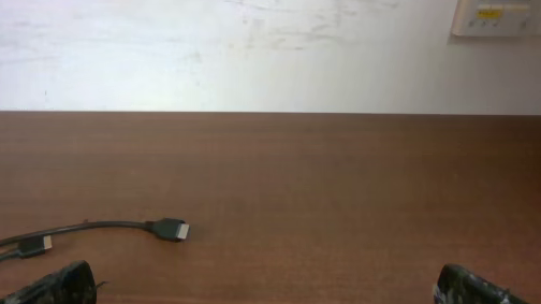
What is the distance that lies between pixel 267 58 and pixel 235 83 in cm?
6.9

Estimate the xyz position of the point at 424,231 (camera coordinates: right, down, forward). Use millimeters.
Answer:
(162, 84, 366)

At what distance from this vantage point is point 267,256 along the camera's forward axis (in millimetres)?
328

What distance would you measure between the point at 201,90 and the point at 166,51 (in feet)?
0.28

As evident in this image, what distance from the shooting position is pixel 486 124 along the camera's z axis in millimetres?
616

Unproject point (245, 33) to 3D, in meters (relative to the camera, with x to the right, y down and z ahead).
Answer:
(-0.041, -0.190, 0.564)

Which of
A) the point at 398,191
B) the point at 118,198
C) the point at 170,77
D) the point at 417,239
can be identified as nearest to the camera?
the point at 417,239

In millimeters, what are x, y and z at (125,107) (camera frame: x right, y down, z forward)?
(-259, -78, 616)

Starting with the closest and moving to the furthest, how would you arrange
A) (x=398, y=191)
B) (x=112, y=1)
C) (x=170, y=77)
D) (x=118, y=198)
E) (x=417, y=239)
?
(x=417, y=239) → (x=118, y=198) → (x=398, y=191) → (x=112, y=1) → (x=170, y=77)

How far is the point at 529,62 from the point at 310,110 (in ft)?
1.26

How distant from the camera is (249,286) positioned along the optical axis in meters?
0.30

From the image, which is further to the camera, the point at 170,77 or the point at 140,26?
the point at 170,77

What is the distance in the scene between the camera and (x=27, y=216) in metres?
0.37

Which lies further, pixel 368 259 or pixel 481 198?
pixel 481 198

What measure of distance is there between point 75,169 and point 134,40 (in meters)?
0.23

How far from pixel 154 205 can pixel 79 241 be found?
3.23 inches

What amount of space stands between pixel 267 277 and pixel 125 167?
26.2 cm

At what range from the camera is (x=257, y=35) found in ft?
1.86

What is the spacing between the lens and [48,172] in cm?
44.2

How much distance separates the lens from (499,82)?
2.042ft

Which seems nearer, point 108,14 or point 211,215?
point 211,215

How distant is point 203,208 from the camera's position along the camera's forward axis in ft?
1.27

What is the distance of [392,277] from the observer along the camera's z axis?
309 millimetres
